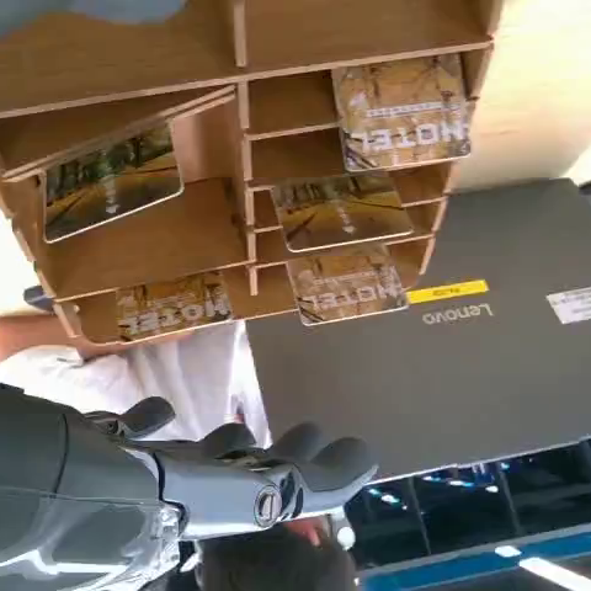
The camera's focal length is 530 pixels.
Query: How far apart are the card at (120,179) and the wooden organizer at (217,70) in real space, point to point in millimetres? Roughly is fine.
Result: 53 mm.
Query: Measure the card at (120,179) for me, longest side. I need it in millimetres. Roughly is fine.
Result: 53 mm.
